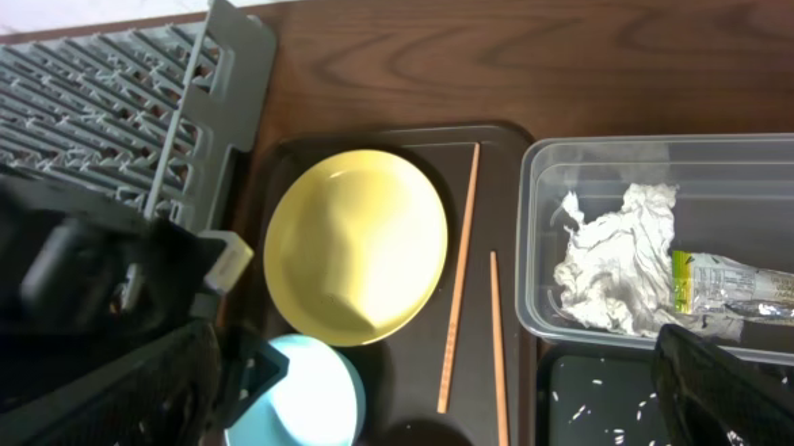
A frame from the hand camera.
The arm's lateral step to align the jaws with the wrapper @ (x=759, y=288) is 230 millimetres right.
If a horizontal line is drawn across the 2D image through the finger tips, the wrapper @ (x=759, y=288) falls above it.
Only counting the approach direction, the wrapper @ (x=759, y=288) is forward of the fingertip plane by 182 millimetres.
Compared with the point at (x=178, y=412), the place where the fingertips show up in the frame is higher.
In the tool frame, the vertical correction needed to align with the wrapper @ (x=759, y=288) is 112 millimetres down.
